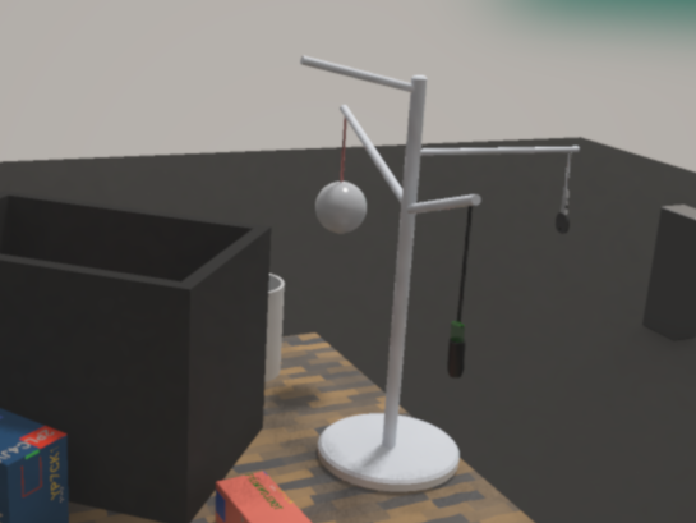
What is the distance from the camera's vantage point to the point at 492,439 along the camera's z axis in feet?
8.72

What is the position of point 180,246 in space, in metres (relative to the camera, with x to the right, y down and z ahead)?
(-0.168, -0.015, 1.003)

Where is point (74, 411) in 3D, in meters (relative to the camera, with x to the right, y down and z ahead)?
(-0.237, 0.130, 0.865)

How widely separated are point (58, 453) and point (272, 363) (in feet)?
1.25

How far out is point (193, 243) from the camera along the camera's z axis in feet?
3.28

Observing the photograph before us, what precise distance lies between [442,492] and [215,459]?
0.22 m

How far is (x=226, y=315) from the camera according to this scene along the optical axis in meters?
0.90

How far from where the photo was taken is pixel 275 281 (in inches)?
46.54

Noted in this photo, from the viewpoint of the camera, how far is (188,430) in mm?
841

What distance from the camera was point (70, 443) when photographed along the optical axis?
87.6 centimetres

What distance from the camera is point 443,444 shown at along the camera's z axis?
1017 millimetres

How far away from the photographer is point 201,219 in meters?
1.00

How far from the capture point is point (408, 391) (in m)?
2.90

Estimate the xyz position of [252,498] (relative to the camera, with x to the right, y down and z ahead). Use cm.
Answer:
(-8.1, 20.0, 84.9)
